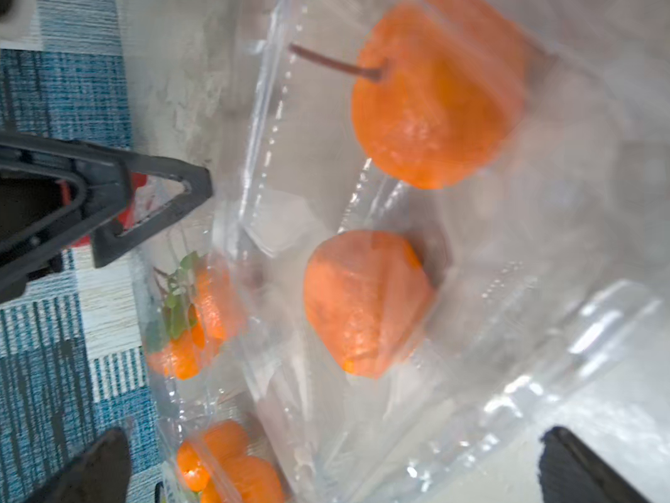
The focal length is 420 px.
Making a collage where they overlap and the real depth order is kept, which of the orange near (252, 475) or the fruit near (369, 295) goes in front?
=> the fruit
After a quarter turn clockwise of the image, which of the fruit near (369, 295) or the orange near (252, 475) lies closer to the right edge?
=> the fruit
As a shutter curtain closes across the frame starting from the left, which is hidden last, the fruit near (369, 295) or the orange near (252, 475)?
=> the fruit
Raising the minimum range of a depth filter until one of the orange near (252, 475) or the fruit near (369, 295) is dropped, which goes first?
=> the fruit
Is pulling the fruit near (369, 295) to the left in the photo a way to move it away from the orange near (252, 475)?
=> no
